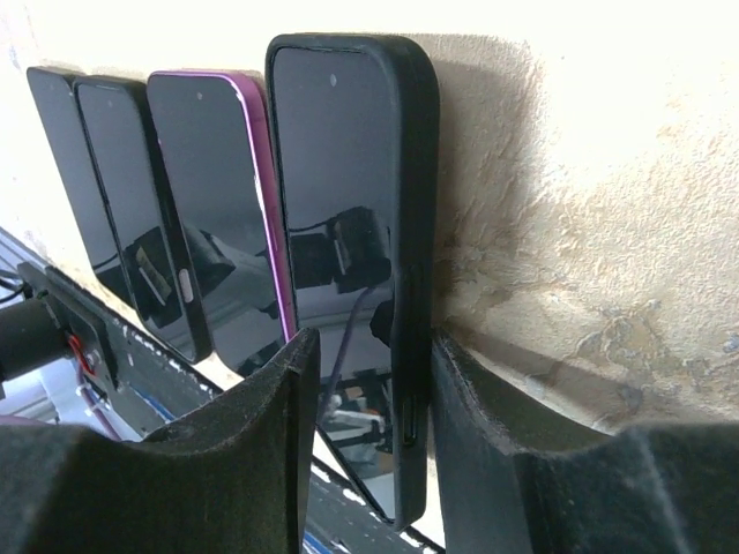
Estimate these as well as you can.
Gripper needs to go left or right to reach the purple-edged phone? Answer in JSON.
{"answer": "left"}
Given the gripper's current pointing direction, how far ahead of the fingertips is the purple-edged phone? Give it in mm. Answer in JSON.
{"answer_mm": 81}
